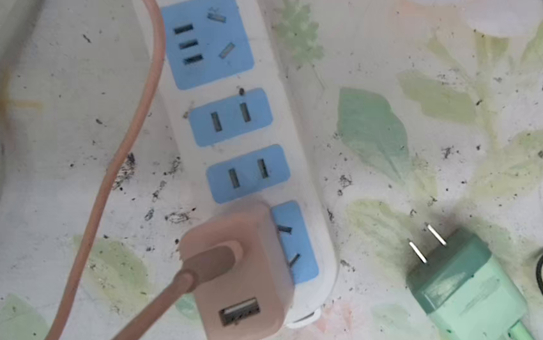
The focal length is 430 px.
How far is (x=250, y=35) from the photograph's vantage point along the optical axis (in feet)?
0.645

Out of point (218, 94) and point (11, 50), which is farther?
point (11, 50)

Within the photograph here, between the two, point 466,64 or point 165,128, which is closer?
point 466,64

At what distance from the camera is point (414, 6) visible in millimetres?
212

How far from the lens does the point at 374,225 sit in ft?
0.712

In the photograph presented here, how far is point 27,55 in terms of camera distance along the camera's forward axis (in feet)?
0.792

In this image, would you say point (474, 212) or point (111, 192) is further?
point (111, 192)

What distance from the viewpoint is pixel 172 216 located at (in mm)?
232

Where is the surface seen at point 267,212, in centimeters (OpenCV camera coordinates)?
(0.0, 1.6, 18.0)

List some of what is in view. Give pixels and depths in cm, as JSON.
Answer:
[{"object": "mint adapter", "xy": [461, 289], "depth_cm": 18.5}]

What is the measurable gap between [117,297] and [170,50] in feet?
0.376

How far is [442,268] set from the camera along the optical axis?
187 mm

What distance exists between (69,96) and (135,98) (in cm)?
3.0

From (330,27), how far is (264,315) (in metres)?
0.137

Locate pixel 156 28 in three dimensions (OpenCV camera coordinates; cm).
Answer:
(-4.5, -5.6, 20.0)

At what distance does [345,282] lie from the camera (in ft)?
0.721

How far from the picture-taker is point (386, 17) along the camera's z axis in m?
0.215

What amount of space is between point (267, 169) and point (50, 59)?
11.9cm
